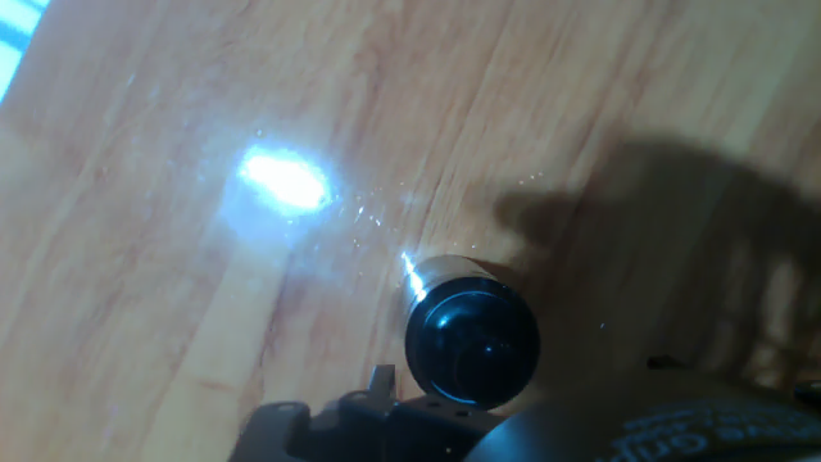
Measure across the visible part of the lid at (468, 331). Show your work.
Real size ≈ 6.1 cm
Endpoints: (408, 322), (539, 343)
Size in pixels = √((539 - 408)² + (343 - 322)²) = 133 px
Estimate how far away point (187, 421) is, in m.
0.377
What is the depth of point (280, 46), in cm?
36.8
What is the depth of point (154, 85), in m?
0.364
